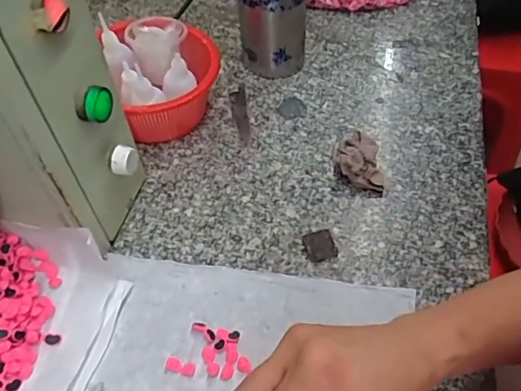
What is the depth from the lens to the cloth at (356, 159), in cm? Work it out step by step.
Edge pixels: (359, 130), (359, 190)
Physical size across the view ≈ 6.5 cm
Apparent size = 190 − 130 = 60 px
Focal length ≈ 500 px
Distance from the camera = focal length × physical size / apparent size = 500 × 6.5 / 60 = 54.2 cm
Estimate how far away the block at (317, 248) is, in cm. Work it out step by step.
Edge pixels: (311, 231), (324, 261)
Physical size across the view ≈ 3.1 cm
Apparent size = √((324 − 311)² + (261 − 231)²) = 33 px
Distance from the camera = focal length × physical size / apparent size = 500 × 3.1 / 33 = 47.0 cm
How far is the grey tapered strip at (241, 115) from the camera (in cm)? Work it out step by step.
Edge pixels: (238, 86), (246, 146)
Physical size across the view ≈ 7.2 cm
Apparent size = √((246 − 238)² + (146 − 86)²) = 61 px
Distance from the camera = focal length × physical size / apparent size = 500 × 7.2 / 61 = 59.0 cm
